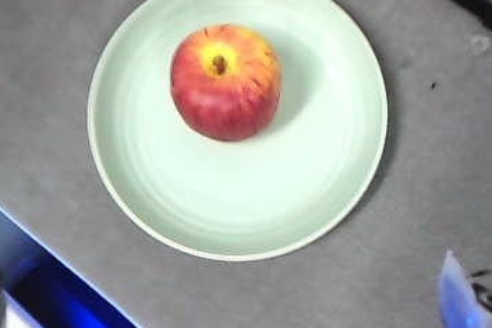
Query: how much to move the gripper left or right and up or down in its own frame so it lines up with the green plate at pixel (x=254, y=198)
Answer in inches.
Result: Right by 0.7 inches, down by 4.0 inches
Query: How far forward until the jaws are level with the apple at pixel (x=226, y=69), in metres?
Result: Approx. 0.259 metres
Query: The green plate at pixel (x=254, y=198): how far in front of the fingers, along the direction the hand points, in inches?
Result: Approx. 10.7 inches
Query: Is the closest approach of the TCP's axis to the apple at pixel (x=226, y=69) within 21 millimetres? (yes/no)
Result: Yes
